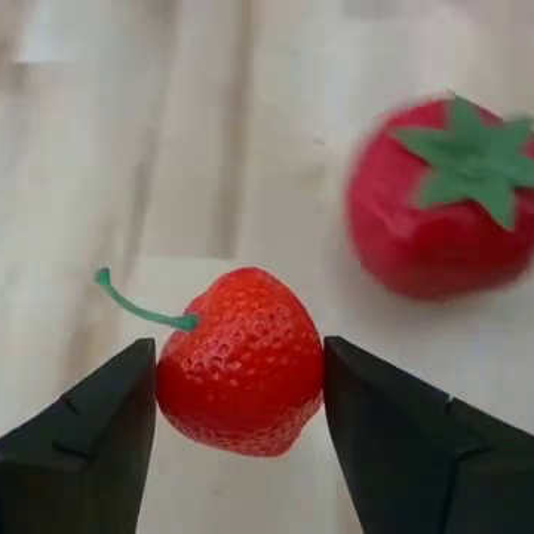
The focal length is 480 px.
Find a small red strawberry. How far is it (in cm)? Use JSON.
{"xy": [239, 373], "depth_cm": 9.2}
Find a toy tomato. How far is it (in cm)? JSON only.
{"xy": [456, 178], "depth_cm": 13.9}
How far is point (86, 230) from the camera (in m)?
0.219
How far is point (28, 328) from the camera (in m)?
0.206
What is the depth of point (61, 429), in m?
0.064
